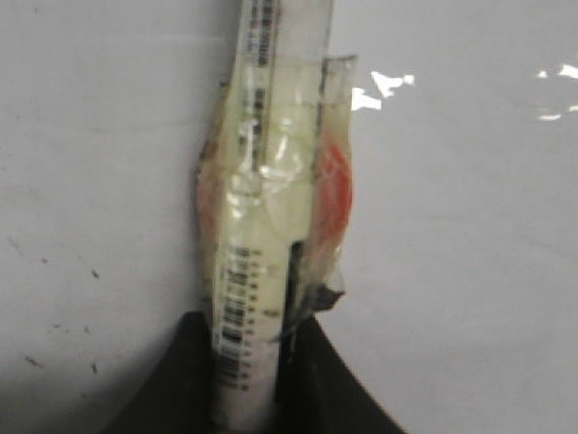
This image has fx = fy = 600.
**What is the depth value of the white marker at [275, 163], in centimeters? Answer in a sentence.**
In this image, the depth of the white marker at [275, 163] is roughly 8.8 centimeters.

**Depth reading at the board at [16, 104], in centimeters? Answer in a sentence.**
By my estimate, the board at [16, 104] is 11.0 centimeters from the camera.

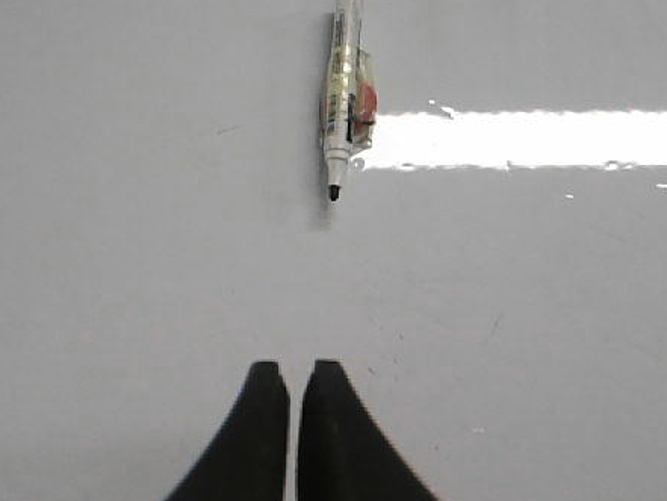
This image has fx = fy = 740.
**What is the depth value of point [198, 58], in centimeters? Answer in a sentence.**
In this image, the depth of point [198, 58] is roughly 41.5 centimeters.

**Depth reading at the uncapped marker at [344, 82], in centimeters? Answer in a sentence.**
By my estimate, the uncapped marker at [344, 82] is 38.5 centimeters from the camera.

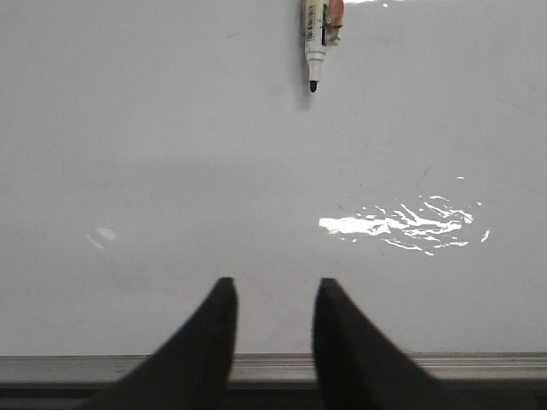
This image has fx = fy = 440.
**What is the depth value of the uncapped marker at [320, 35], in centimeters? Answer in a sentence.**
In this image, the depth of the uncapped marker at [320, 35] is roughly 29.3 centimeters.

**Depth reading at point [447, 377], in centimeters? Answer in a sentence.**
By my estimate, point [447, 377] is 31.2 centimeters from the camera.

